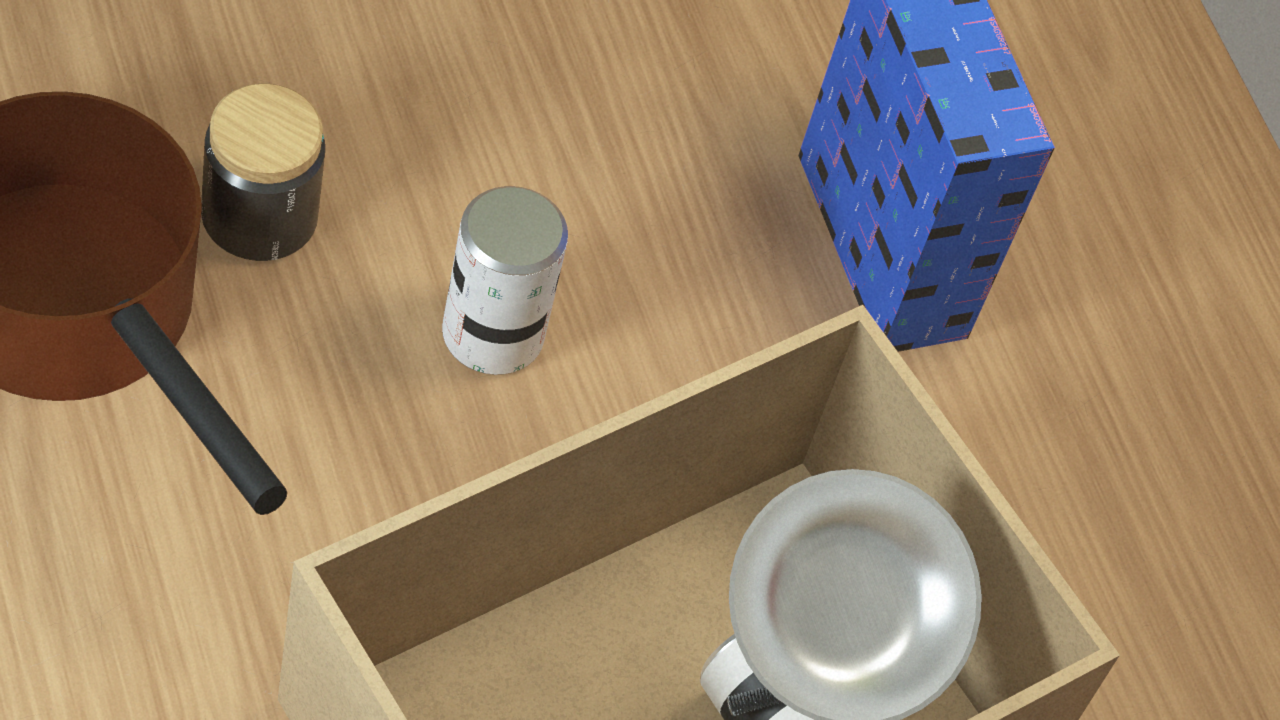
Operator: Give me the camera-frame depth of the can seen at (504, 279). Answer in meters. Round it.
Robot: approx. 1.8 m
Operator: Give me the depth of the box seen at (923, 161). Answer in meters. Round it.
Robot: approx. 1.8 m
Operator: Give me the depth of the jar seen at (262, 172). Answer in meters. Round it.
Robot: approx. 1.8 m
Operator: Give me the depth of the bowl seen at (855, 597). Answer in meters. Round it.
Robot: approx. 1.7 m
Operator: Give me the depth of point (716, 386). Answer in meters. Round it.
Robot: approx. 1.7 m
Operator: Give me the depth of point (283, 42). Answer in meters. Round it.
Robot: approx. 2.0 m
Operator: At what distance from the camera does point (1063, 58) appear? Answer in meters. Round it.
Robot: approx. 2.1 m
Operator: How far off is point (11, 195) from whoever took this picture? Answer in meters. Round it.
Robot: approx. 1.9 m
